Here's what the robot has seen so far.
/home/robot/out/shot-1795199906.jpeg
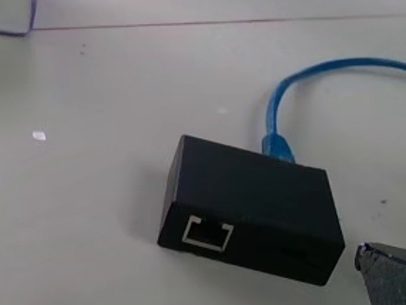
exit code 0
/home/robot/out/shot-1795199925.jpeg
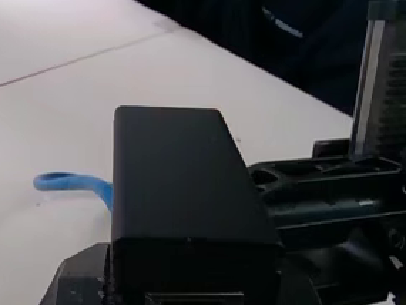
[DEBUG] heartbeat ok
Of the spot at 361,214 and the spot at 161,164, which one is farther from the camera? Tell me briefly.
I'd go with the spot at 361,214.

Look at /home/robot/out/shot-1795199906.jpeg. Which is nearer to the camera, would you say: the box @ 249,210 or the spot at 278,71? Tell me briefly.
Pretty sure it's the box @ 249,210.

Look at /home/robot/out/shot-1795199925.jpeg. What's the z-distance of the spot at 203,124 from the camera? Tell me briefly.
About 0.10 m.

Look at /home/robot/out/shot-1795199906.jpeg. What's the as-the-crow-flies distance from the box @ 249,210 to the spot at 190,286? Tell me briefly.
It's about 0.03 m.

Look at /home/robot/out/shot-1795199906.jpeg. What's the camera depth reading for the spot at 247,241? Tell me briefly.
It's 0.18 m away.

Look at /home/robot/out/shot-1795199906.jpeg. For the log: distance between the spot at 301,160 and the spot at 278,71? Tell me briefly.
0.09 m or so.

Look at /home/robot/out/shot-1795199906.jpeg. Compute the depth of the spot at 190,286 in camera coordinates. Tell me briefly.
Roughly 0.17 m.

